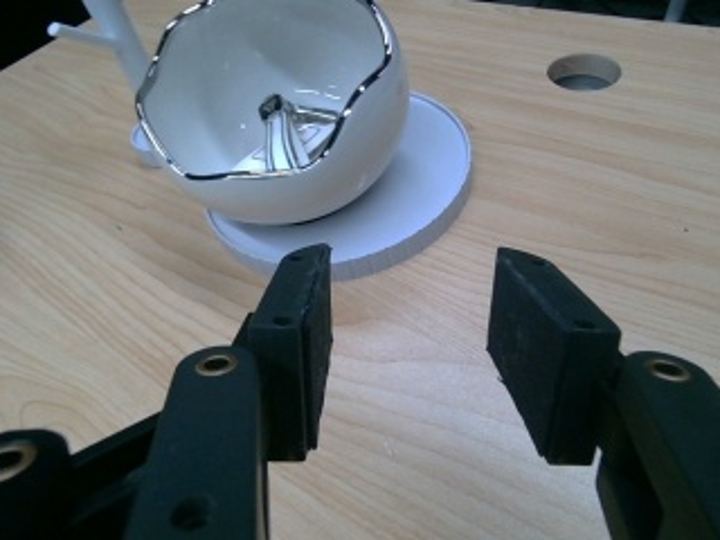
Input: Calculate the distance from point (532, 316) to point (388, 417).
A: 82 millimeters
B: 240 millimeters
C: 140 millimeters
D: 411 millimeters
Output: C
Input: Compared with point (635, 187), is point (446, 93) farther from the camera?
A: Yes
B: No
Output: A
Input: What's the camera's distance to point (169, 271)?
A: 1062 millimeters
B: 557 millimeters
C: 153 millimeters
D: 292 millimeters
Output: D
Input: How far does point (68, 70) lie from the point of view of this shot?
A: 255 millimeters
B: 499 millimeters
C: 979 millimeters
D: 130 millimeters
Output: B
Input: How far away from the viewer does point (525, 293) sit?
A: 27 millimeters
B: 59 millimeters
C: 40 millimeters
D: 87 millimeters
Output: D
